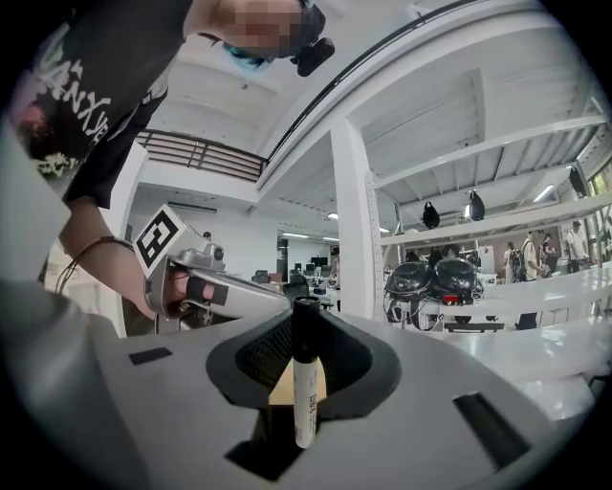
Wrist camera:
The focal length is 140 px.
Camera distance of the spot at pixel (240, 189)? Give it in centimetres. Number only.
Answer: 306.7
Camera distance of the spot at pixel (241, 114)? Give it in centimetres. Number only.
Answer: 337.8
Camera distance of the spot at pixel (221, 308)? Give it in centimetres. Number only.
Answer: 12.5
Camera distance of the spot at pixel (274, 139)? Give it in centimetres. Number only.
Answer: 382.1
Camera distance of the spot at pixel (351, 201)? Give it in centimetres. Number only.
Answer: 104.9
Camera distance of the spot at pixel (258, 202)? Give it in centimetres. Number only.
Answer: 320.3
